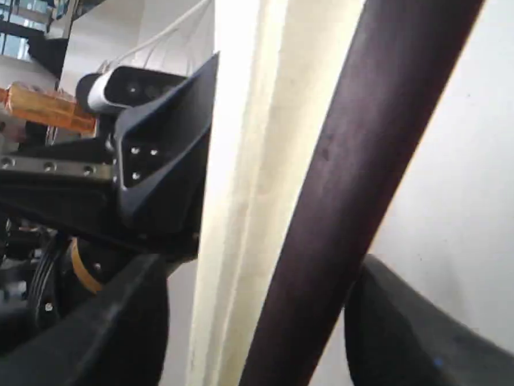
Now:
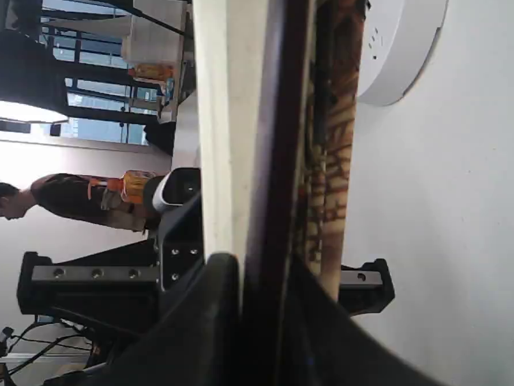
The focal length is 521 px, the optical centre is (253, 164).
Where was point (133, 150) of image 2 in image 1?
[10, 64]
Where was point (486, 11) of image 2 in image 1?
out of view
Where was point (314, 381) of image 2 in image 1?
on the gripper
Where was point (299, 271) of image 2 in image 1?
on the gripper
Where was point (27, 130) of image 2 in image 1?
out of view
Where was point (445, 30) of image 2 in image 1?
out of view
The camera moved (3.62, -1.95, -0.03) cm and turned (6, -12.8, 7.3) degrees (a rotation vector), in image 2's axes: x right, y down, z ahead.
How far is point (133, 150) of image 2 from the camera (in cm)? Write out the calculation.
In image 1: (10, 64)
Lens distortion: small
Corrected for the turn = (10, 64) rotated by (-6, 12.8, -7.3) degrees = (136, 147)
Shift in x = 136 - 133 = 3 px, too small to triangulate
Estimated depth ~ 374.0 cm
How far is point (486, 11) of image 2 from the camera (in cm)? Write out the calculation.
In image 1: out of view, so can't triangulate
Estimated depth ~ 31.1 cm
